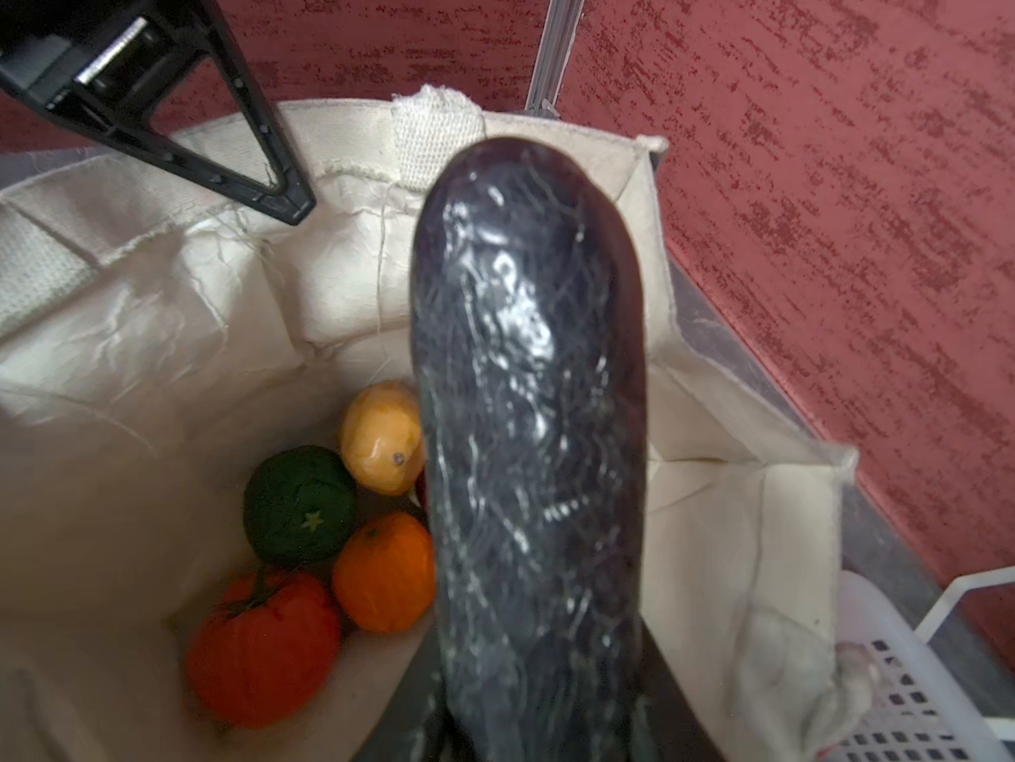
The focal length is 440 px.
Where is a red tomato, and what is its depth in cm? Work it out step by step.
Pixel: (261, 656)
Edge pixels: (215, 611), (321, 688)
Span in the image = √((321 - 215)² + (688 - 611)²) = 131 px
Physical span ≈ 6.8 cm
Distance = focal length × physical span / span in the image = 440 × 6.8 / 131 = 22.8 cm
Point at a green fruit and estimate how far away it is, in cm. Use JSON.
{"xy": [298, 515], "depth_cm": 25.0}
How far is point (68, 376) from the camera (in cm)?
14.7
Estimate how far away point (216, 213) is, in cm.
17.7
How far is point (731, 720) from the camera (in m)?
0.155
